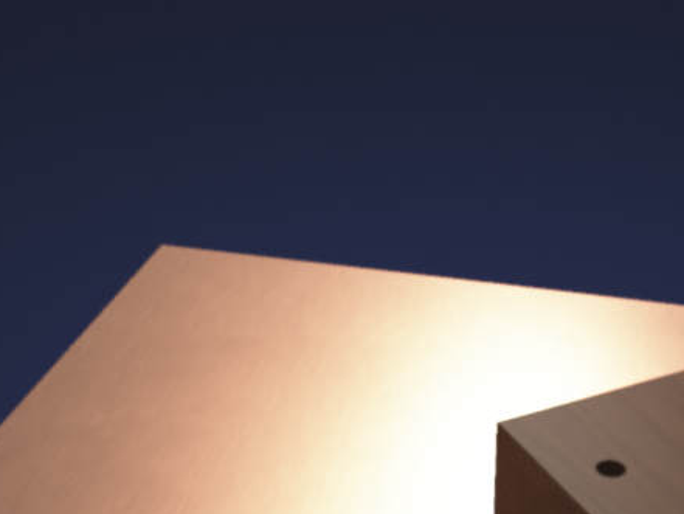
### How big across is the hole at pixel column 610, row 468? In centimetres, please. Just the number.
1.3

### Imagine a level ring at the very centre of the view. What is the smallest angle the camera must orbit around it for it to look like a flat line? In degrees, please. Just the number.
27

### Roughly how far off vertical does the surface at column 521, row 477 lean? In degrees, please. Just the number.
0

